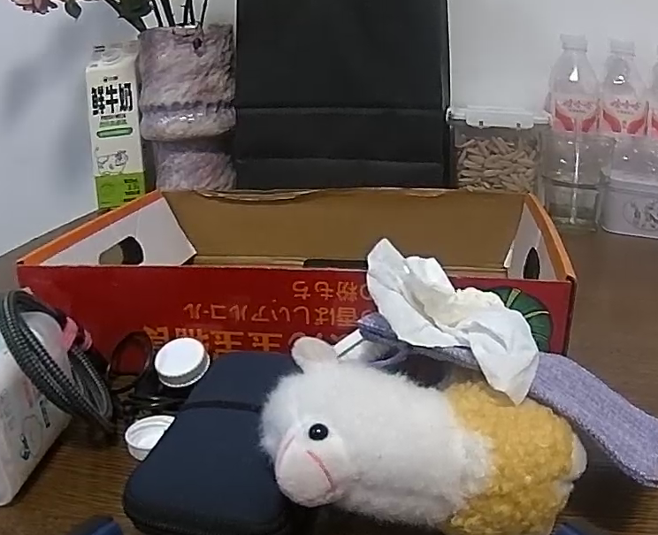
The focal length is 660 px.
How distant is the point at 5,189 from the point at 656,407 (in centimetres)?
106.5

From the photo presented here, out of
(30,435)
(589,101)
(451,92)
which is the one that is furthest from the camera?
(451,92)

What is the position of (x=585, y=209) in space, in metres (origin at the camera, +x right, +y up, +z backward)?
(0.289, 0.073, -0.708)

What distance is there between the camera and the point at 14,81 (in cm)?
99.3

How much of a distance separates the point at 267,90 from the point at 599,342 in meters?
0.52

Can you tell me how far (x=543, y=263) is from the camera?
1.322ft

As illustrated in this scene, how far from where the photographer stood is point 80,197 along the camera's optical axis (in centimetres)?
102.3

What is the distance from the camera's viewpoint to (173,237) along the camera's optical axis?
22.90 inches

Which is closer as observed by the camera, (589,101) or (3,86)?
(589,101)

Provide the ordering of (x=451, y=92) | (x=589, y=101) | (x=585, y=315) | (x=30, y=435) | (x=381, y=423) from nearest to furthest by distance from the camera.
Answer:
(x=381, y=423) → (x=30, y=435) → (x=585, y=315) → (x=589, y=101) → (x=451, y=92)

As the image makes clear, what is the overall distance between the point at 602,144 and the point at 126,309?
60.1cm

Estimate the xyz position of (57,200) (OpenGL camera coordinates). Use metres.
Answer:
(-0.451, 0.123, -1.036)

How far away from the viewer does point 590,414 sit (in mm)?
233

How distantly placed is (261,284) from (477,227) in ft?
0.85

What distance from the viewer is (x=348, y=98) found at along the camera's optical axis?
0.76m

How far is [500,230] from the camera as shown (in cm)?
54.4

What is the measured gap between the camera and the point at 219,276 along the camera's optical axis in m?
0.35

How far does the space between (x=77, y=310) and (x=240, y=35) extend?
508 mm

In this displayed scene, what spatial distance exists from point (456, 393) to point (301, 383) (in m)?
0.06

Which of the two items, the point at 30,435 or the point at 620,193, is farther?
the point at 620,193

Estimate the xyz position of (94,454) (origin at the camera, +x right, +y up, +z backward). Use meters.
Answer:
(-0.120, -0.091, -0.309)

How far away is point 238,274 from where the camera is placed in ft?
1.15

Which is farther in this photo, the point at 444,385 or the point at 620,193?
the point at 620,193
